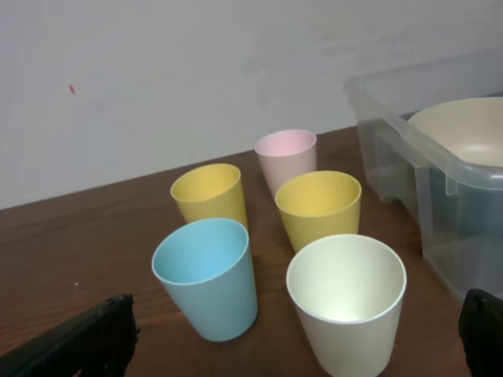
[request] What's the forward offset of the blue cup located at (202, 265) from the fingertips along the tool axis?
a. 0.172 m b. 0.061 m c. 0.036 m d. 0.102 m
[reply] a. 0.172 m
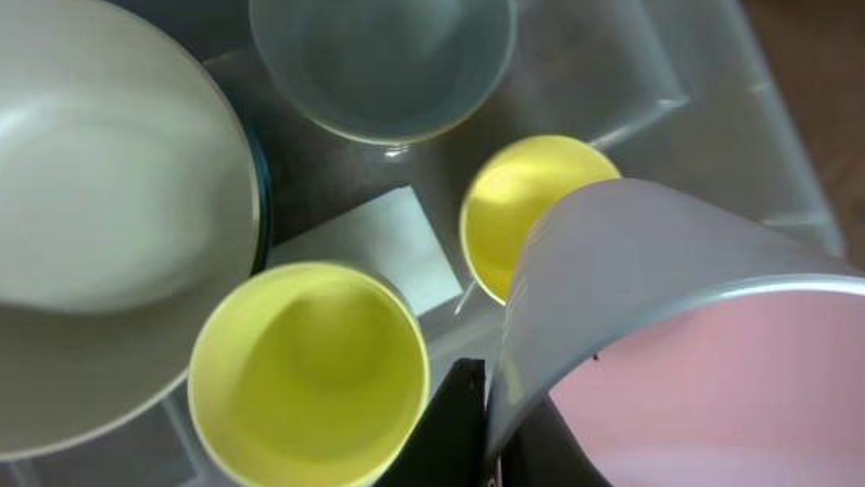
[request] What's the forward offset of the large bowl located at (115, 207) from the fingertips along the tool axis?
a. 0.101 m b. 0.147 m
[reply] b. 0.147 m
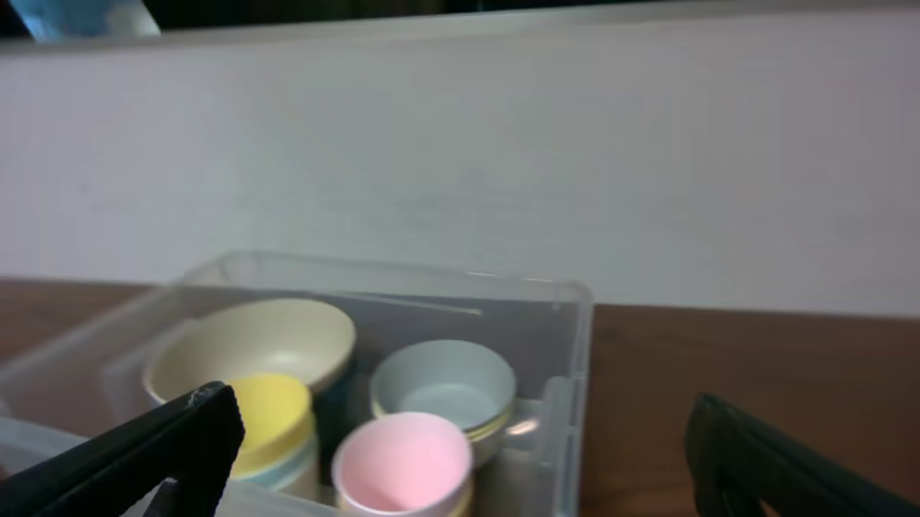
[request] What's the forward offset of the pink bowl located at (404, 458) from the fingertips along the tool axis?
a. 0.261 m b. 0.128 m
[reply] b. 0.128 m
